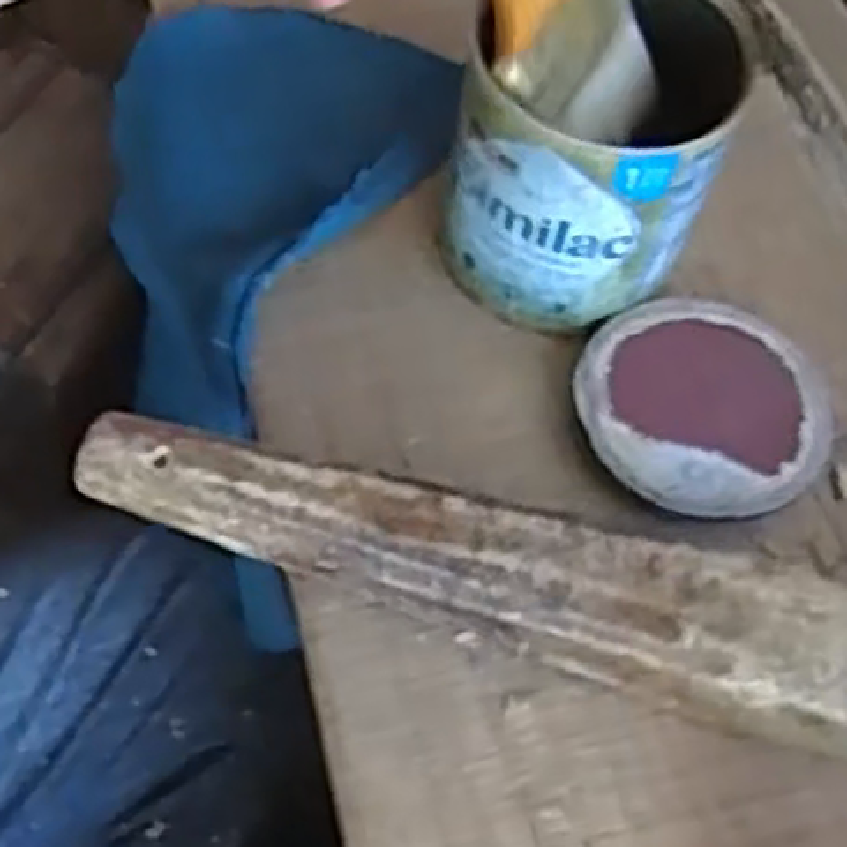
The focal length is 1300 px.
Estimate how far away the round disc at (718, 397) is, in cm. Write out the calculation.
Endpoints: (574, 409), (831, 409)
Physical size: about 9.9 cm
Apparent size = 831 - 574 = 257 px
Depth = focal length * physical size / apparent size = 1300 * 9.9 / 257 = 50.1 cm
